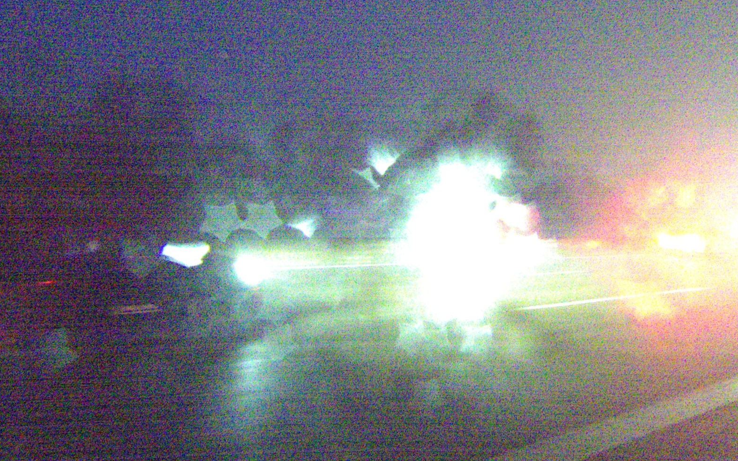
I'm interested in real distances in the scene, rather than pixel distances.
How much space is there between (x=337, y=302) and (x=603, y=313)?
450 cm

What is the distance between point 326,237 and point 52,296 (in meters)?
10.4

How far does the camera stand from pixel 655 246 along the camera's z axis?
1998 centimetres

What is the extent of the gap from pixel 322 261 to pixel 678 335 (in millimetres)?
10833

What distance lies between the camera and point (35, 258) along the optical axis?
19.5 feet

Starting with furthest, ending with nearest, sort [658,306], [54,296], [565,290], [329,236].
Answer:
[329,236], [565,290], [658,306], [54,296]

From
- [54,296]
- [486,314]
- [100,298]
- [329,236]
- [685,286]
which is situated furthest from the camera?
[329,236]

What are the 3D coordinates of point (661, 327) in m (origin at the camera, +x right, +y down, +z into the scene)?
(4.25, 1.36, 6.45)

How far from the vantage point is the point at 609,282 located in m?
11.1

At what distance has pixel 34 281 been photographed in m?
5.34

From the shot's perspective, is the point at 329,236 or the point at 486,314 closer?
the point at 486,314

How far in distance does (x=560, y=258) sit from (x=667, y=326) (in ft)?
37.3

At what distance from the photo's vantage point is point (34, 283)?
211 inches

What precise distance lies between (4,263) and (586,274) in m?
12.7

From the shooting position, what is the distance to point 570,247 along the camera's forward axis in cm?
2129

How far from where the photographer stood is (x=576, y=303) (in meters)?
8.27

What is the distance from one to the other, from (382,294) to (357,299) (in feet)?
2.10

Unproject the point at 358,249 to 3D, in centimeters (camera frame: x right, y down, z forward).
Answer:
(-34, 62, 1612)

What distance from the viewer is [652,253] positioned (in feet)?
64.9

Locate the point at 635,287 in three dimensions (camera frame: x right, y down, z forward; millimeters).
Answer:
(6058, 1248, 10136)

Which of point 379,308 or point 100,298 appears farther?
point 379,308

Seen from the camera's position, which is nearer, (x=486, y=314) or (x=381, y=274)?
(x=486, y=314)

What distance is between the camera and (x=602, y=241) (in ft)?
74.4
